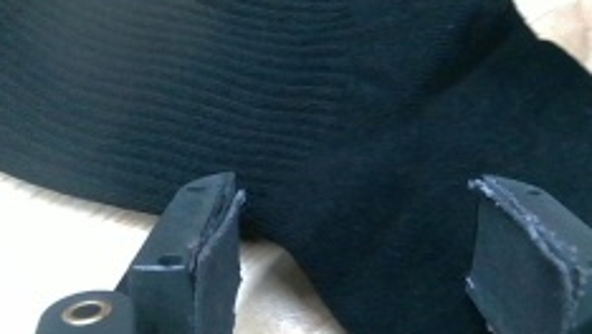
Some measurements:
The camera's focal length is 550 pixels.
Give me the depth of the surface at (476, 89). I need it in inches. 4.8
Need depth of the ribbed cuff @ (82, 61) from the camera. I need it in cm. 12.1
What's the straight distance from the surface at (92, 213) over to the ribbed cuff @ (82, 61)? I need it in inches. 1.4
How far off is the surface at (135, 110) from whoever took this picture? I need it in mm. 114
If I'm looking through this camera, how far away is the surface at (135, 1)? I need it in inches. 5.2
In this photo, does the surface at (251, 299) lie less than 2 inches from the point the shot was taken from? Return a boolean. false
